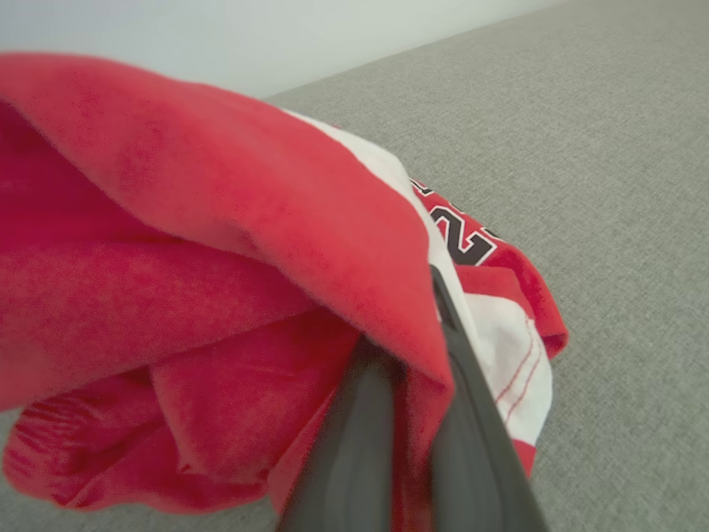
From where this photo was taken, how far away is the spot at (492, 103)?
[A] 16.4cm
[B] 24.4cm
B
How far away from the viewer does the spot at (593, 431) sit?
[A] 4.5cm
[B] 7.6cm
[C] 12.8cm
C
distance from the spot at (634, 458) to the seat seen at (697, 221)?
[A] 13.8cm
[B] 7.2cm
A
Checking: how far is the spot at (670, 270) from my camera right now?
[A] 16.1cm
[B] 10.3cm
A
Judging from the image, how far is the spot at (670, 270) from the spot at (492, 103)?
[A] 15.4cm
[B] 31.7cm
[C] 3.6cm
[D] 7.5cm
A
